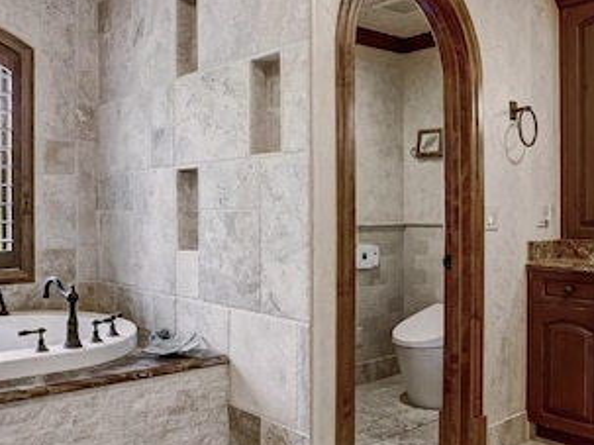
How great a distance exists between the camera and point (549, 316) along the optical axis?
344 cm

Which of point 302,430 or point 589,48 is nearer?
point 302,430

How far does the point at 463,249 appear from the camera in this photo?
10.2ft

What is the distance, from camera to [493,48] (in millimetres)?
3234

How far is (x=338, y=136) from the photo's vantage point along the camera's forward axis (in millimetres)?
2406

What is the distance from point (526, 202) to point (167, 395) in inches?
82.8

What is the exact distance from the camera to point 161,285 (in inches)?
121

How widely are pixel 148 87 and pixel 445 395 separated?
2.10 meters

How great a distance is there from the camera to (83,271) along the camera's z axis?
3.54 m

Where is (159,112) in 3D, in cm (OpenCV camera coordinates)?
(-69, -55, 306)

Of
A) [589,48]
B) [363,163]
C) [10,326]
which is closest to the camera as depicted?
[10,326]

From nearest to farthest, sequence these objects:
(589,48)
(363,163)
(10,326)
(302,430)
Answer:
1. (302,430)
2. (10,326)
3. (589,48)
4. (363,163)

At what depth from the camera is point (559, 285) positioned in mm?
3405

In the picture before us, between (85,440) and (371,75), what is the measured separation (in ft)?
10.8

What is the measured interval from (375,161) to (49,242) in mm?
2355

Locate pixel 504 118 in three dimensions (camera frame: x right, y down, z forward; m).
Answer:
(0.99, -0.51, 3.30)

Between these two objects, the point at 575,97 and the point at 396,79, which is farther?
the point at 396,79

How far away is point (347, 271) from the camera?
243 cm

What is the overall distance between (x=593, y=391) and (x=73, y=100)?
308cm

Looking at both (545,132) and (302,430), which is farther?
(545,132)

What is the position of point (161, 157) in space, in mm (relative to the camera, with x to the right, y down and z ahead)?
(-679, -323, 3047)

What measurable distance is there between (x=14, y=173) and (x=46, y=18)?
0.90m

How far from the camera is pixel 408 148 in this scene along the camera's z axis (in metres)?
4.79
